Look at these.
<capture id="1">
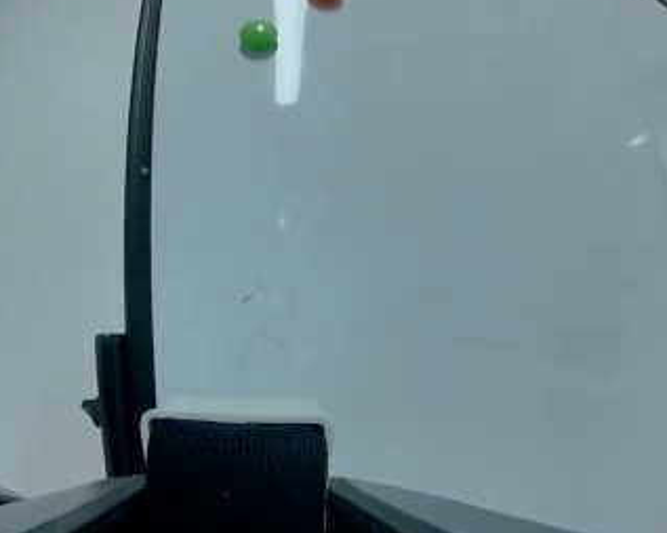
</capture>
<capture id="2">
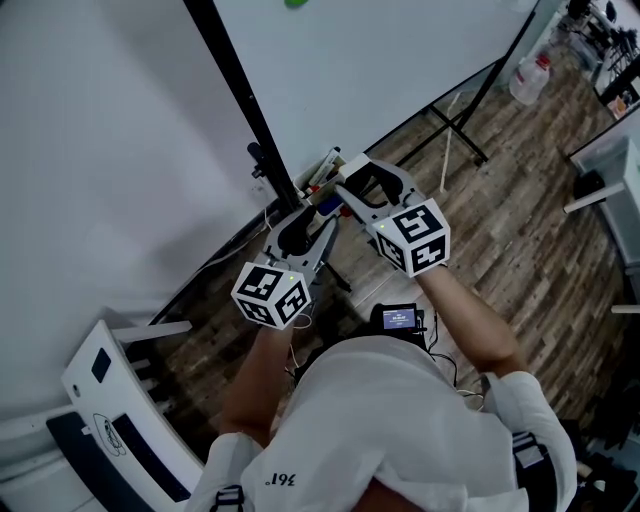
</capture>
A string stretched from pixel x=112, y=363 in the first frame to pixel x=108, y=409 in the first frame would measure 3.3 centimeters.
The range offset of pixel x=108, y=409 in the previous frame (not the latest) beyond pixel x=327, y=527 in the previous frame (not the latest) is 7.6 centimeters.
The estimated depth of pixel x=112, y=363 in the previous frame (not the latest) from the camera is 16.7 centimeters.
